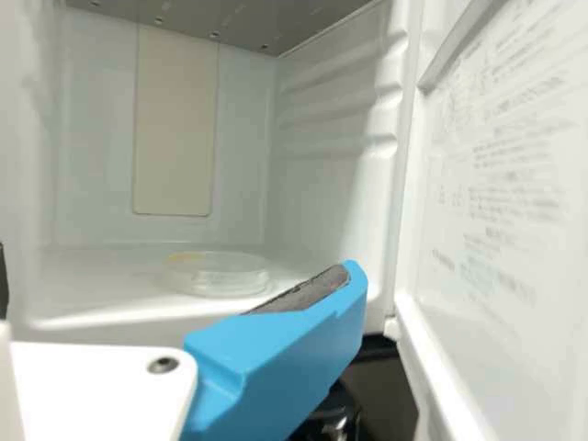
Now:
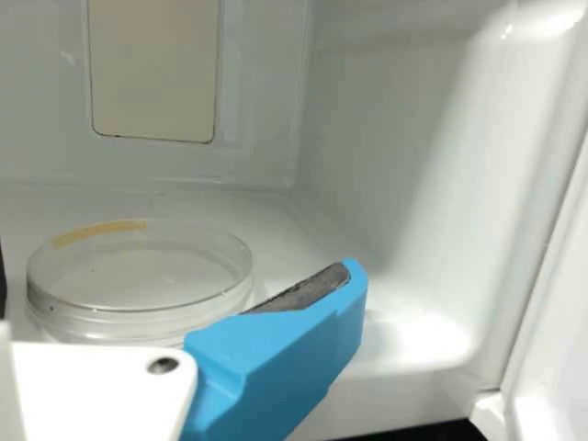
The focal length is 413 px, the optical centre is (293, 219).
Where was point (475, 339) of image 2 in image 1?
[378, 289]
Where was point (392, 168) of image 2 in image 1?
[329, 219]
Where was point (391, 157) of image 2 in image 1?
[328, 213]
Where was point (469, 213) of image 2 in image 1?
[368, 232]
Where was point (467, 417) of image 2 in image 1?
[381, 333]
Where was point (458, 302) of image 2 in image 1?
[369, 275]
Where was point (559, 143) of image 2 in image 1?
[397, 197]
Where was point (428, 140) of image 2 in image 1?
[346, 202]
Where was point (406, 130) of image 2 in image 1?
[334, 199]
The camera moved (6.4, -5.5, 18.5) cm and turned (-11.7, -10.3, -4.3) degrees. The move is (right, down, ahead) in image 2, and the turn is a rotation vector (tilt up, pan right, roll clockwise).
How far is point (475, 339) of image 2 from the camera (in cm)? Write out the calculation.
Same point in image 1: (378, 289)
Lens distortion: small
With the camera's turn undone = (378, 289) rotated by (11.7, 10.3, 4.3) degrees = (455, 215)
Disparity in y = 215 - 339 = -124 px
Pixels from centre = 215 - 219 = -4 px
Depth = (focal length * move down - pixels from centre * move ahead) / disparity = (413 * (-5.5) - (-4) * 18.5) / (-124) = (-2271.5 - (-74)) / (-124) = -2197.5 / (-124) = 17.7 cm
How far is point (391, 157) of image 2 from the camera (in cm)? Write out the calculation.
Same point in image 1: (328, 213)
Lens distortion: small
With the camera's turn undone = (328, 213) rotated by (11.7, 10.3, 4.3) degrees = (410, 131)
Disparity in y = 131 - 157 = -26 px
Pixels from centre = 131 - 219 = -88 px
Depth = (focal length * move down - pixels from centre * move ahead) / disparity = (413 * (-5.5) - (-88) * 18.5) / (-26) = (-2271.5 - (-1628)) / (-26) = -643.5 / (-26) = 24.8 cm
